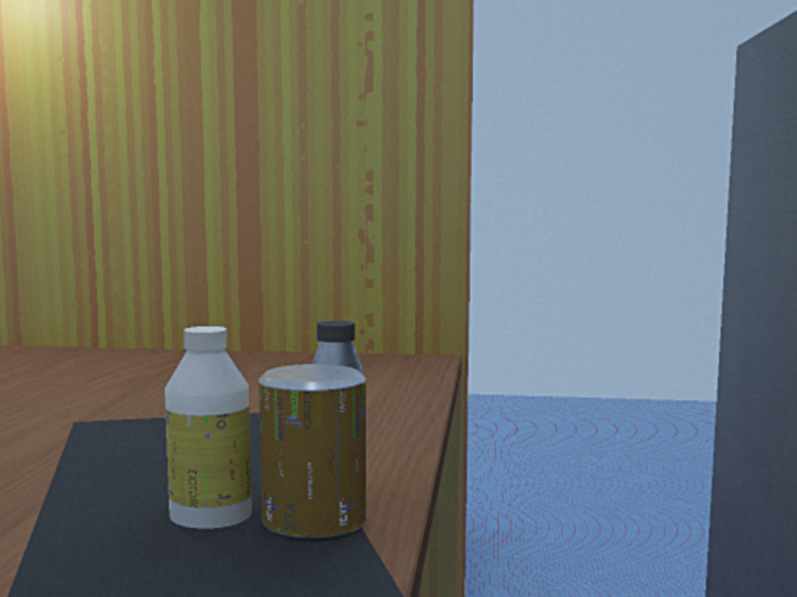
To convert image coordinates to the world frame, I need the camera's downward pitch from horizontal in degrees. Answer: 6 deg
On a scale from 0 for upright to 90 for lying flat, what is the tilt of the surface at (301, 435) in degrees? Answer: 0 deg
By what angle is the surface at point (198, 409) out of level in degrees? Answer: 90 deg
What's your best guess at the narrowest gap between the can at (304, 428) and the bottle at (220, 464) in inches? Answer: 0.5 in
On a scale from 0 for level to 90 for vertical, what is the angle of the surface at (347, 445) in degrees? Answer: 90 deg
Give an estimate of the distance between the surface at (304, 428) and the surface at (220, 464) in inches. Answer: 3.0 in
